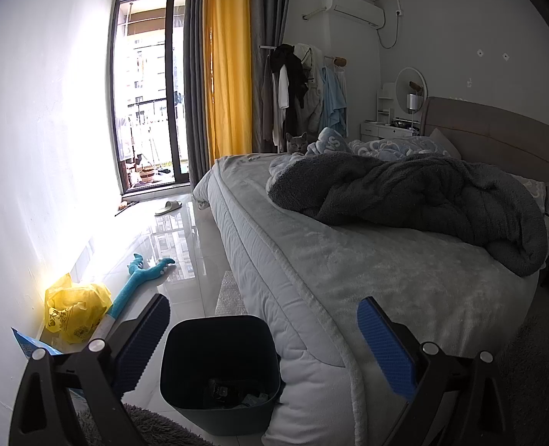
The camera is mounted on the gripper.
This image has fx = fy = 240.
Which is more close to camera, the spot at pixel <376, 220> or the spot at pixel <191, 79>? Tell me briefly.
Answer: Pretty sure it's the spot at pixel <376, 220>.
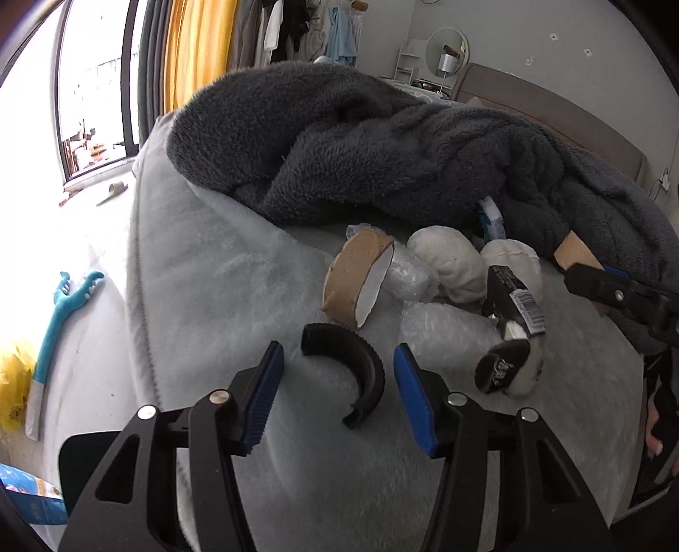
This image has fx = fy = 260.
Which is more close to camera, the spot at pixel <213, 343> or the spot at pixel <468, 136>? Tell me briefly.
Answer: Pretty sure it's the spot at pixel <213, 343>.
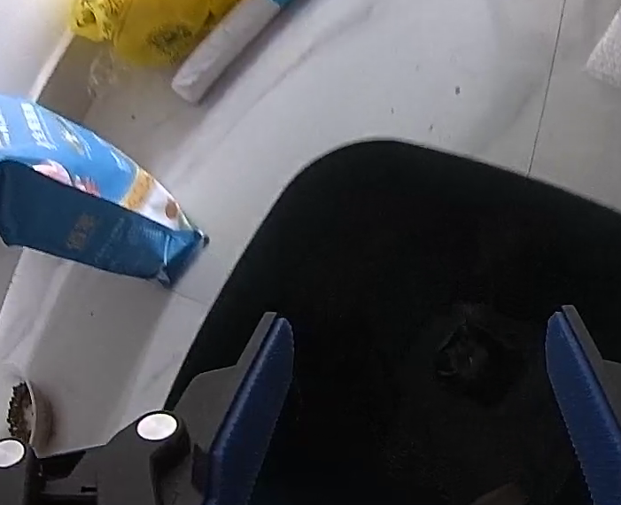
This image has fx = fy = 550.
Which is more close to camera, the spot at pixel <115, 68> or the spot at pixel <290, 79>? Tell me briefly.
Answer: Pretty sure it's the spot at pixel <290, 79>.
